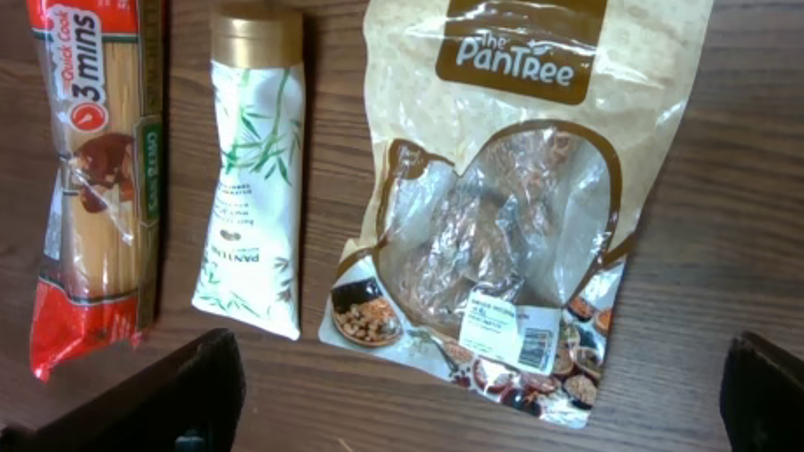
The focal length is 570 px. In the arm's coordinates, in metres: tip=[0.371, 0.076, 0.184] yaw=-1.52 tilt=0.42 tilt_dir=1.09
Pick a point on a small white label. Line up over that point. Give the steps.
Small white label: pixel (516, 323)
Where the gripper would land: (623, 152)
Error right in the picture ≈ -0.046 m
Error up in the picture ≈ -0.088 m
Picture right, in the arm's axes = (cos(yaw), sin(yaw)) = (cos(-1.52), sin(-1.52)) = (0.051, -0.999)
Picture up, in the arm's axes = (-sin(yaw), cos(yaw)) = (0.999, 0.051)
Move = error right × picture right + error up × picture up = -0.046 × (0.051, -0.999) + (-0.088) × (0.999, 0.051) = (-0.090, 0.041) m
New position = tip + move = (0.371, 0.076) + (-0.090, 0.041) = (0.281, 0.117) m
Distance to move = √((-0.090)² + 0.041²) = 0.099 m
Already lined up (within 0.02 m)? 0.099 ≥ 0.02, so no
